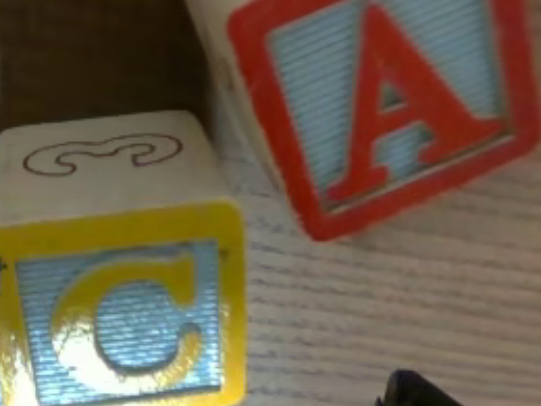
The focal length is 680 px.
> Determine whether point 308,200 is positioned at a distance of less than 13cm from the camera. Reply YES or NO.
YES.
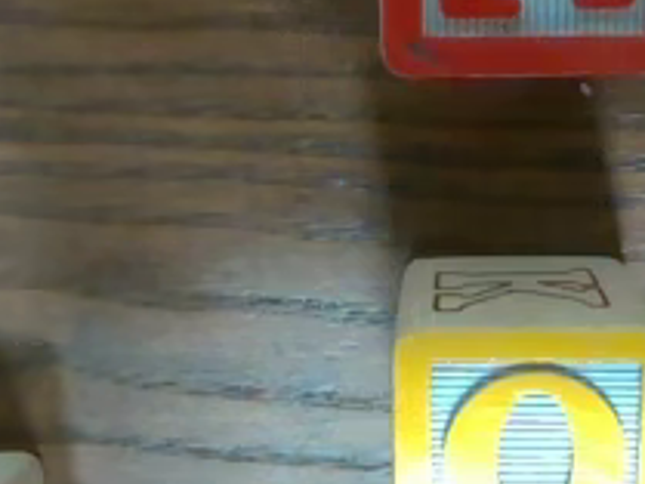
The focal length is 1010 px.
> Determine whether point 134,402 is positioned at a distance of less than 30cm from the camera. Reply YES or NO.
YES.
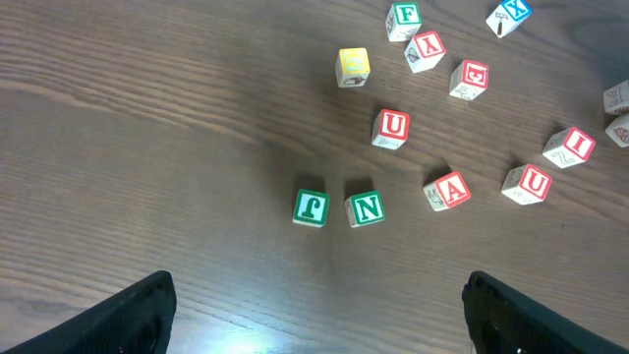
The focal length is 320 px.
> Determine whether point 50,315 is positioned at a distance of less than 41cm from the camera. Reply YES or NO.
YES.
